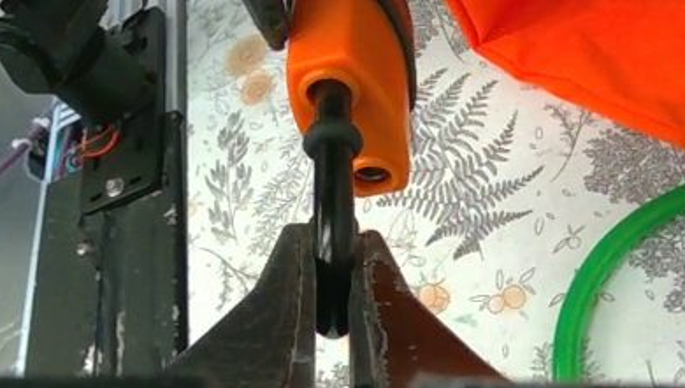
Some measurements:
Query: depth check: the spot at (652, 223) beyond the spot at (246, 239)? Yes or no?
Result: No
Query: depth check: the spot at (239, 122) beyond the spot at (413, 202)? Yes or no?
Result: Yes
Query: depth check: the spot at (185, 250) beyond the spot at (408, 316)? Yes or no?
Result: Yes
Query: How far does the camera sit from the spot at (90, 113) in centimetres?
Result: 58.0 cm
